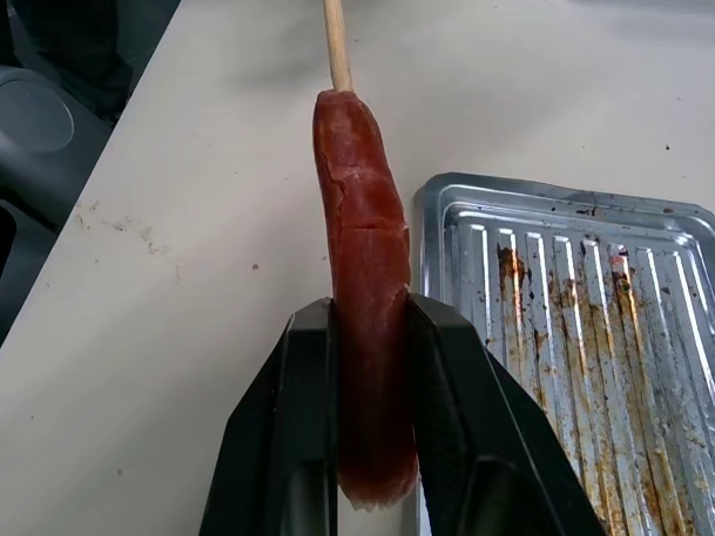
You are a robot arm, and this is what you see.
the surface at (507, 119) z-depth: 24.0 centimetres.
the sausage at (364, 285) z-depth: 8.7 centimetres.
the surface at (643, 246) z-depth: 21.0 centimetres.
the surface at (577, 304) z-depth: 19.3 centimetres.
